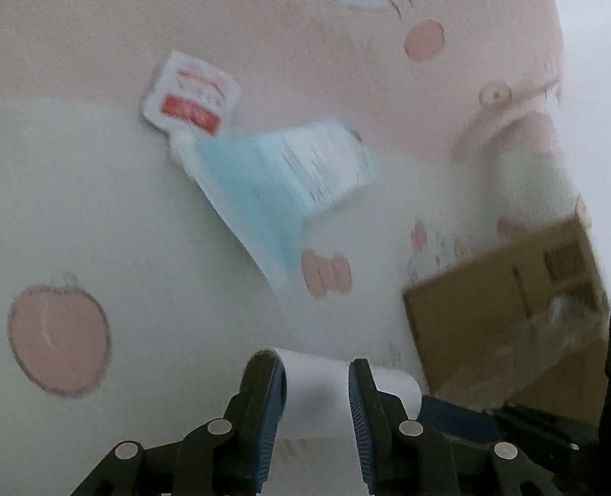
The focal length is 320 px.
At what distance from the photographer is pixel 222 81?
23.4 centimetres

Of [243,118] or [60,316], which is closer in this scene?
[60,316]

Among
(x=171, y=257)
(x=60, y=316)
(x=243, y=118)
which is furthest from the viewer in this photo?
(x=243, y=118)

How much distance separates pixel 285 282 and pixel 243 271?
0.03m

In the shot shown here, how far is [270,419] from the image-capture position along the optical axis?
83 millimetres

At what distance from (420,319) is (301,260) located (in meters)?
0.15

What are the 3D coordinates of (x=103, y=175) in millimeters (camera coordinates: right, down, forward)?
(-113, -44, 149)

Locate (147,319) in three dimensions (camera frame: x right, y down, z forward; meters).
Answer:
(-0.079, 0.033, 0.140)

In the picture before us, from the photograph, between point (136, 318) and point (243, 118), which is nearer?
point (136, 318)

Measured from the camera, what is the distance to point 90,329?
4.67 inches

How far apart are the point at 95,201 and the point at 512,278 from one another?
0.30 metres

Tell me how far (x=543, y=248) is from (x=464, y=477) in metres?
0.23

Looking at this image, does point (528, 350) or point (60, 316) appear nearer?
point (60, 316)

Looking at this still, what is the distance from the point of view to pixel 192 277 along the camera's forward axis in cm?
16.5

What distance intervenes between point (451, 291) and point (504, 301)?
52 mm

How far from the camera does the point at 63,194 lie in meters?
0.13

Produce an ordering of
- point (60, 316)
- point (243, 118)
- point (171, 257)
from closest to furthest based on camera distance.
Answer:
1. point (60, 316)
2. point (171, 257)
3. point (243, 118)

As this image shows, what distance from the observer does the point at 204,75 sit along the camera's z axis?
224 millimetres

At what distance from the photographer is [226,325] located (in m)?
0.17

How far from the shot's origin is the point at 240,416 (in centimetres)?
7.7

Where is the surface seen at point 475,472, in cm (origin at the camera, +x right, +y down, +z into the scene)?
(4.0, 5.2, 5.2)

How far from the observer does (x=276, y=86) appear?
267 mm
